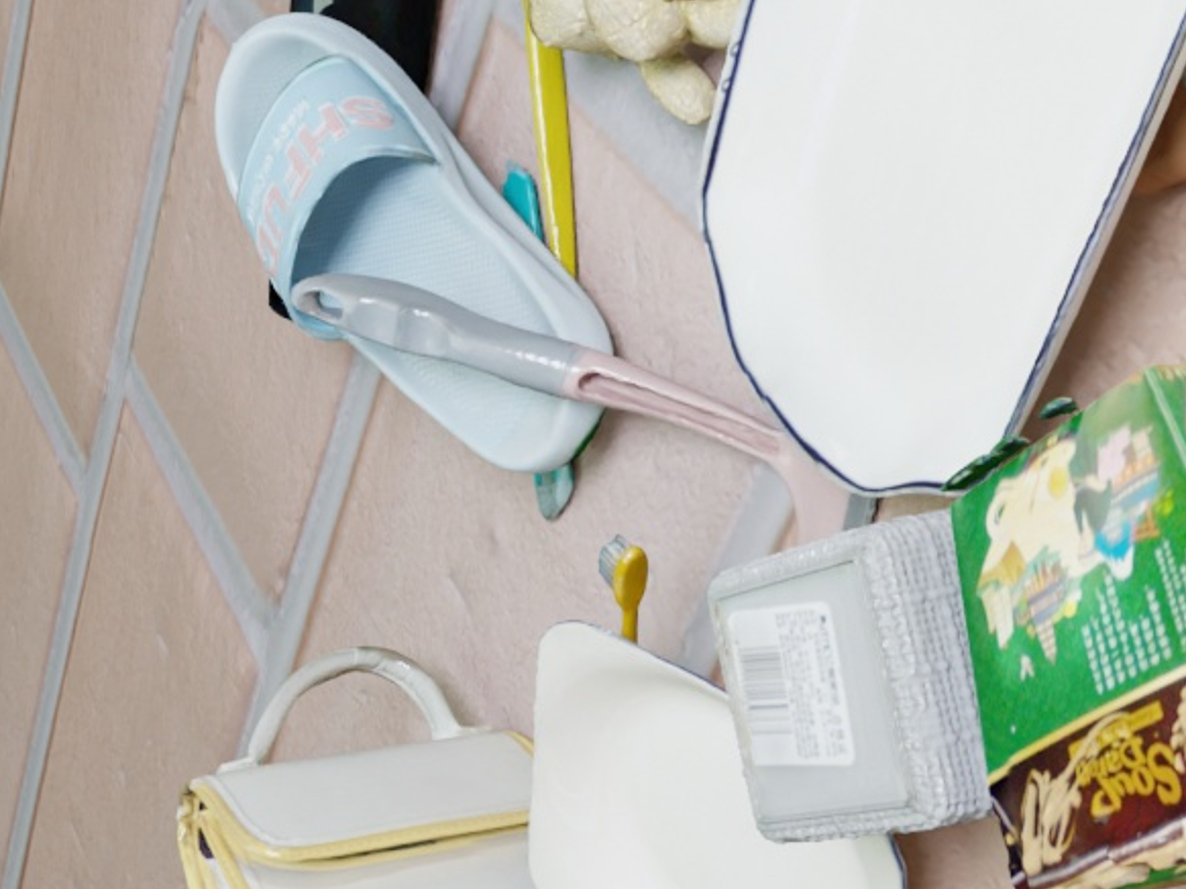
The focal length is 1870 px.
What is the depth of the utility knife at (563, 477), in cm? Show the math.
Opposite edges: (520, 167), (558, 517)
Real span across the view ≈ 15.0 cm
Span in pixels = √((558 - 520)² + (517 - 167)²) = 352 px
Depth = focal length × real span / span in pixels = 1870 × 15.0 / 352 = 79.7 cm
